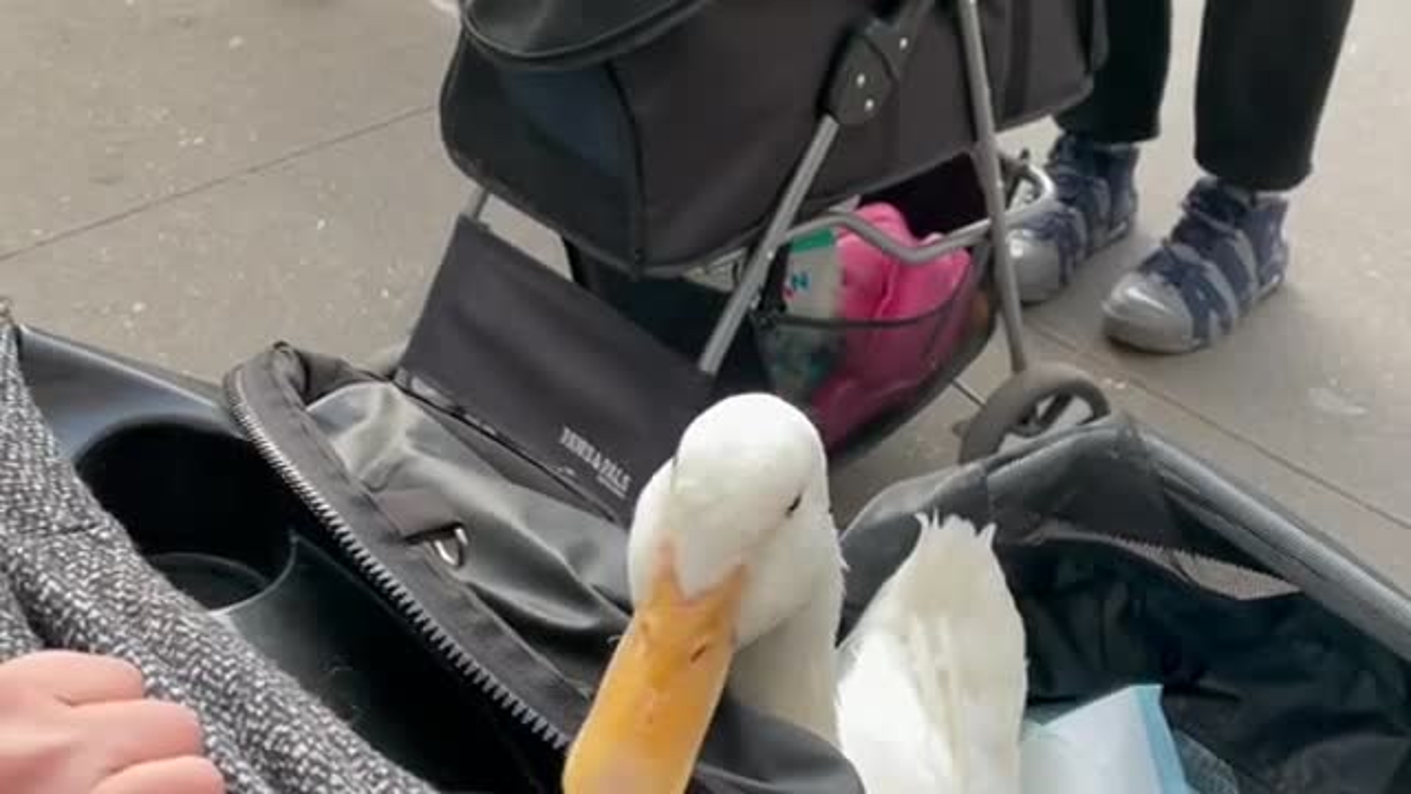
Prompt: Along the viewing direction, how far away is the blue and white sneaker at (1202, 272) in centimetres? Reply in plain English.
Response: The image puts the blue and white sneaker at (1202, 272) at a depth of 331 centimetres.

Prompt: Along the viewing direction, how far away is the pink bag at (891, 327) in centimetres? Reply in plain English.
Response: The image puts the pink bag at (891, 327) at a depth of 286 centimetres.

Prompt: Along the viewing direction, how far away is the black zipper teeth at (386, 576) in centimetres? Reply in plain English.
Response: The image puts the black zipper teeth at (386, 576) at a depth of 208 centimetres.

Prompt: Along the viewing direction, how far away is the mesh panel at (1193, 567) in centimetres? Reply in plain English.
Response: The image puts the mesh panel at (1193, 567) at a depth of 251 centimetres.

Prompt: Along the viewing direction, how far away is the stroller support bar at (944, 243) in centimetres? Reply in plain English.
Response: The image puts the stroller support bar at (944, 243) at a depth of 282 centimetres.

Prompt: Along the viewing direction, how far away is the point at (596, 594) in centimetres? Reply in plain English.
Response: The image puts the point at (596, 594) at a depth of 216 centimetres.

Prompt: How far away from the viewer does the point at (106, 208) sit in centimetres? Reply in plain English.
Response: The estimated depth of the point at (106, 208) from the camera is 353 centimetres.

